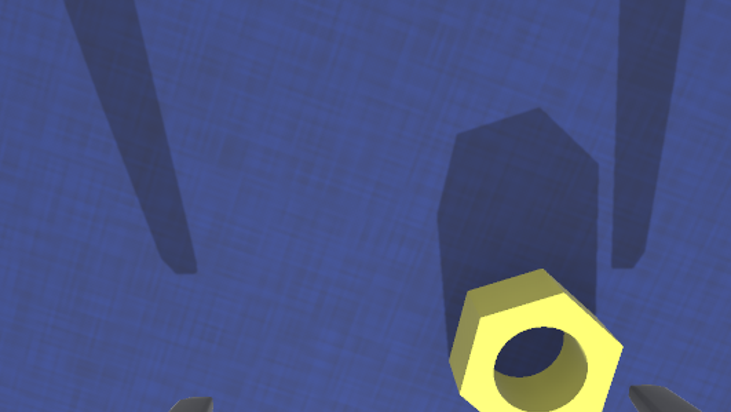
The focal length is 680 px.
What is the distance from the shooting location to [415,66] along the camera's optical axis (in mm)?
152

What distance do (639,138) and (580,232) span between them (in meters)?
0.03

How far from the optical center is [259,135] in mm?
155

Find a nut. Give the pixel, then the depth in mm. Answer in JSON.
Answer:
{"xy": [549, 389], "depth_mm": 161}

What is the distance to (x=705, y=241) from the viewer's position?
16.3cm

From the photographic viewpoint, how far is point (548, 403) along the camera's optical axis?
156 mm

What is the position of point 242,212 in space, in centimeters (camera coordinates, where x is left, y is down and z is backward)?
(2.9, 0.2, -15.9)

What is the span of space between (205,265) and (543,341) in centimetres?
8.4

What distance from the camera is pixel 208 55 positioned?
5.93 inches

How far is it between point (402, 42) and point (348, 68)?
1.3cm

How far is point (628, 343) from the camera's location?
168mm

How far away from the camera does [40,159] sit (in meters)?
0.15

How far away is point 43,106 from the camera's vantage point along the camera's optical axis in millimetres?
152

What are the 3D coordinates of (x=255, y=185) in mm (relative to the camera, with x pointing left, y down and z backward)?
(25, -5, -157)
